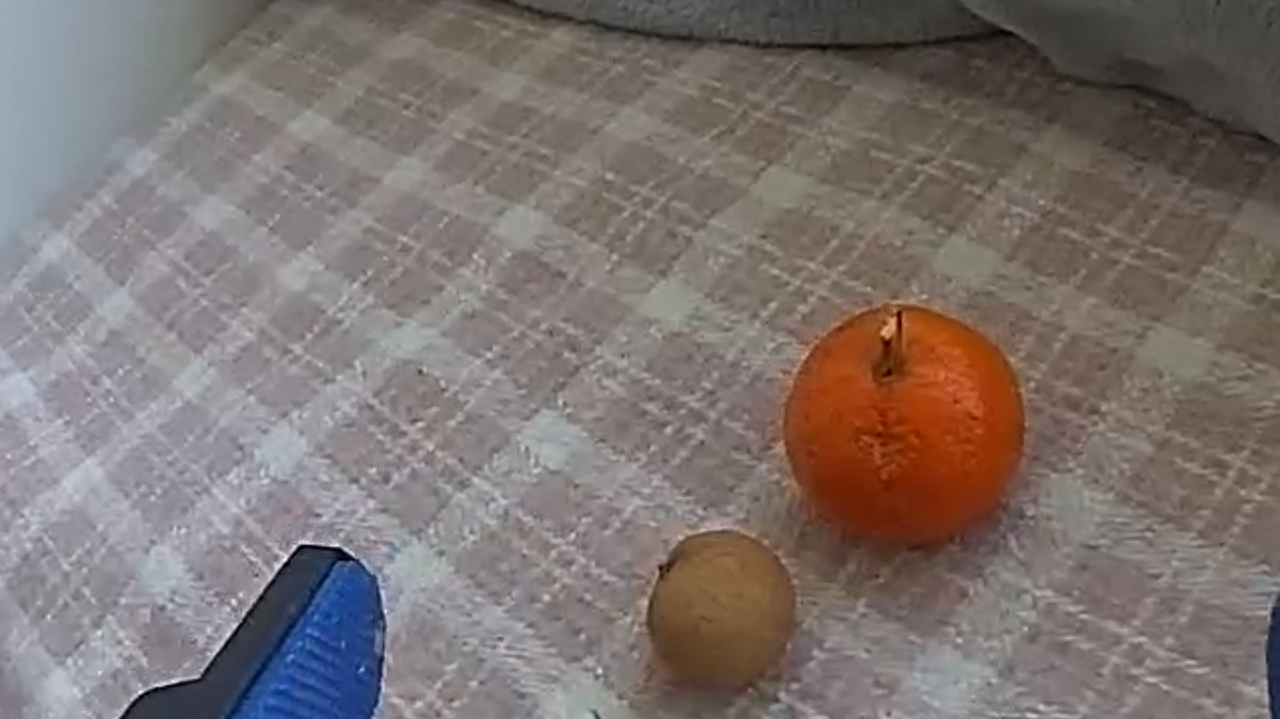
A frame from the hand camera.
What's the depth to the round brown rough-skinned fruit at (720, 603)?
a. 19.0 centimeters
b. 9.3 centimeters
a
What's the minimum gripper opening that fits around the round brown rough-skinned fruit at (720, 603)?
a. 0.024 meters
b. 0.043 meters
a
